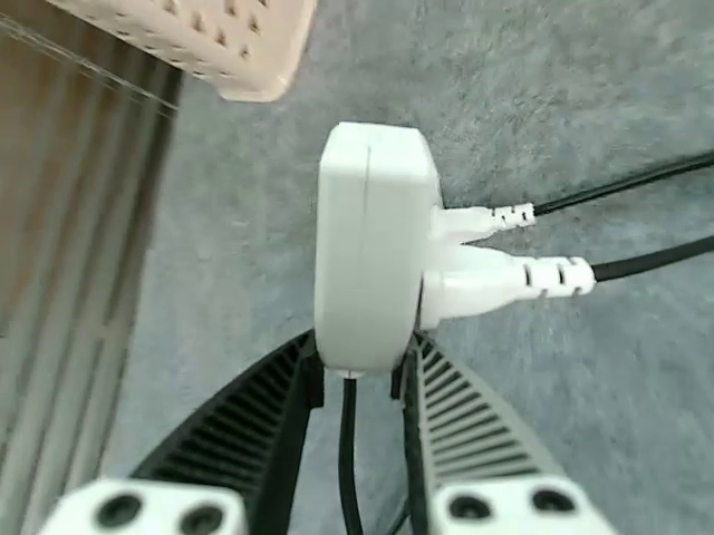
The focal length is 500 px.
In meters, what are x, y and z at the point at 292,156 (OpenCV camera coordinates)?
(-0.035, -0.061, 0.275)

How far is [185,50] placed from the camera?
26.5 centimetres

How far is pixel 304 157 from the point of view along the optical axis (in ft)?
0.887

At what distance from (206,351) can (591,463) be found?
20.5cm

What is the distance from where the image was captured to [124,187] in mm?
491

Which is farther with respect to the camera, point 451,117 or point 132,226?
point 132,226

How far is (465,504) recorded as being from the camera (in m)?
0.073

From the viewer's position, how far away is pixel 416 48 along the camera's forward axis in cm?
23.9

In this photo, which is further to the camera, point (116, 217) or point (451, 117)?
point (116, 217)

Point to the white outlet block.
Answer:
(374,246)

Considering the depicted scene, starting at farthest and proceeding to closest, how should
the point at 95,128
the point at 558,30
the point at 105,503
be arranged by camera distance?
the point at 95,128 → the point at 558,30 → the point at 105,503

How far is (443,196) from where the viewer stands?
0.710ft

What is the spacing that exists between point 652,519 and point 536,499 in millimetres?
112

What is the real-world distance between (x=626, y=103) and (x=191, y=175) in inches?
9.84

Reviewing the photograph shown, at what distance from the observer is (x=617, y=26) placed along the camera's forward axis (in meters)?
0.187

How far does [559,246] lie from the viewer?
18.5cm

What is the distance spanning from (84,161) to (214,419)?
46.6 cm

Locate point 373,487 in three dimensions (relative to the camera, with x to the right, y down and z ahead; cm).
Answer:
(0.7, 9.2, 21.2)
